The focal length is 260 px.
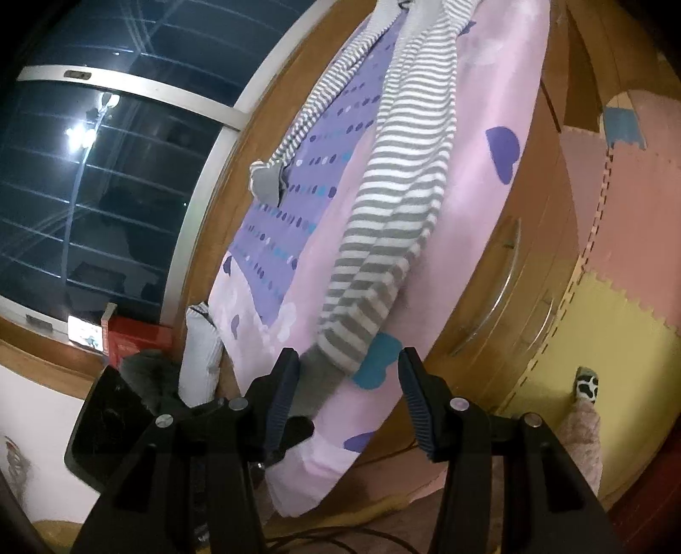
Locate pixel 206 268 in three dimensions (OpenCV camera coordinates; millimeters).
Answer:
(-290, -44, 502)

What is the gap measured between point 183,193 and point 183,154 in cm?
9.9

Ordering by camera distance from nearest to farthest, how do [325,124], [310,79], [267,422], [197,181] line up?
[267,422] → [325,124] → [310,79] → [197,181]

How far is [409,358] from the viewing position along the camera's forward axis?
108mm

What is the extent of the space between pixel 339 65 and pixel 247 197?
1.015 feet

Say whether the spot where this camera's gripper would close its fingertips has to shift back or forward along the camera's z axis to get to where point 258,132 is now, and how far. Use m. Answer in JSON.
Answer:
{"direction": "forward", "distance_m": 0.306}

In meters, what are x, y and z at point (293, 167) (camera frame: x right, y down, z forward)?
(-0.069, -0.170, 0.334)

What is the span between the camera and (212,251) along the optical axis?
494 millimetres

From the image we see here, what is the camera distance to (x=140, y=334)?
1.835ft

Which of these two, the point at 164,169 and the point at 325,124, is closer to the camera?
the point at 325,124

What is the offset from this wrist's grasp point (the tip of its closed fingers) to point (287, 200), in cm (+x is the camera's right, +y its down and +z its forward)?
(-7.2, -14.9, 18.7)

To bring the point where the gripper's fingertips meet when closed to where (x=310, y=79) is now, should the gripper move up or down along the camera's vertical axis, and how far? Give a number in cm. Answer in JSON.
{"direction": "up", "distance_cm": 48.3}

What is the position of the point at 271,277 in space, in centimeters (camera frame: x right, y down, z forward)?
(-7.9, -1.3, 28.3)

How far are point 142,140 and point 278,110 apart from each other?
0.346 meters

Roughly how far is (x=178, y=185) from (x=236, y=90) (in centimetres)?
26.9

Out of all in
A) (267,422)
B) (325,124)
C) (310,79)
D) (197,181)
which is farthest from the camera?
(197,181)

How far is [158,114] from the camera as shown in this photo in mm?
394

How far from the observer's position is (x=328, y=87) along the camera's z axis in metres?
0.311

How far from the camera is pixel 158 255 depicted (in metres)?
0.552

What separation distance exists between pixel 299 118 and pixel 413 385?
1.433 feet

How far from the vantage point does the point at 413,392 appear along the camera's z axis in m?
0.096

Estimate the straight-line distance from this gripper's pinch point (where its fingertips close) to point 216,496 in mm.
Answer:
93

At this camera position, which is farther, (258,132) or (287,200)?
(258,132)

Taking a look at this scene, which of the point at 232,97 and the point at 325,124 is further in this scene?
the point at 232,97

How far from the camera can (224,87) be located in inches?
16.85

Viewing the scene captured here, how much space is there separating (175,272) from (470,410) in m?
0.708

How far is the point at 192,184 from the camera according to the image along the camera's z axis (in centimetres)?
52.1
